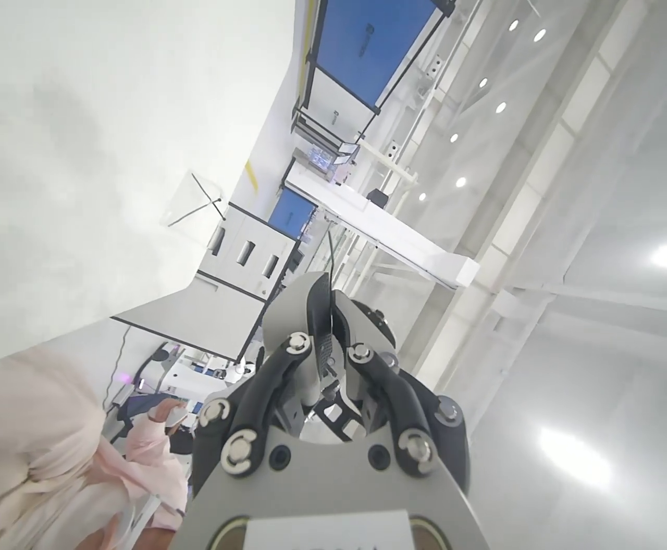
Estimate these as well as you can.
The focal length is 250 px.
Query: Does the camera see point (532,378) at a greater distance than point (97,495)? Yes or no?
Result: Yes.
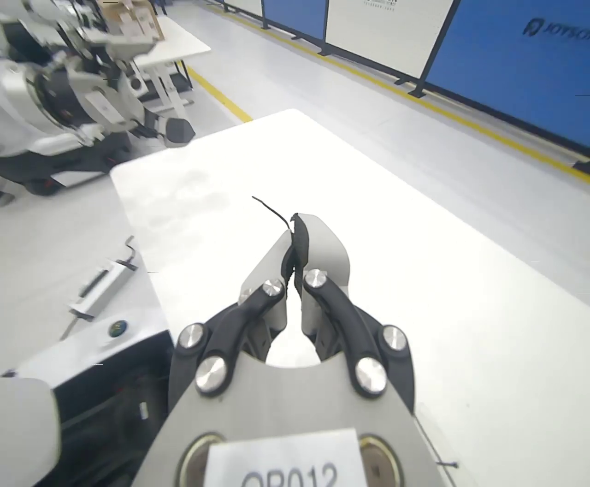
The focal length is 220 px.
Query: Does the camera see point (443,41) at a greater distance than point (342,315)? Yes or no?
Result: Yes.
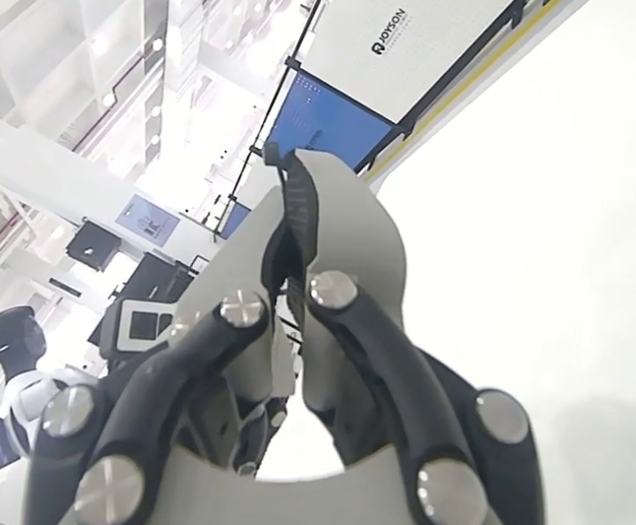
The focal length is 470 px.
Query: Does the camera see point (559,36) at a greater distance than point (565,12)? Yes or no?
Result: No.
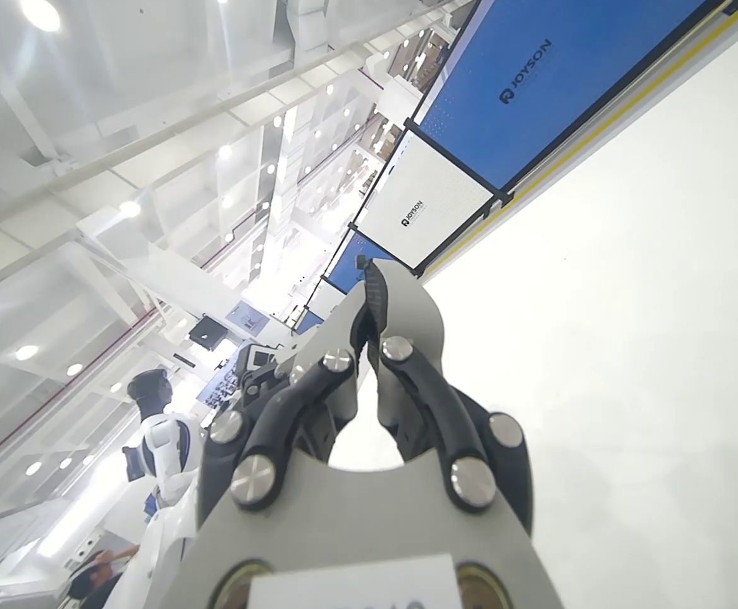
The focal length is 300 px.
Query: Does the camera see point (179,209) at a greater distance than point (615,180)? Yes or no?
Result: Yes.
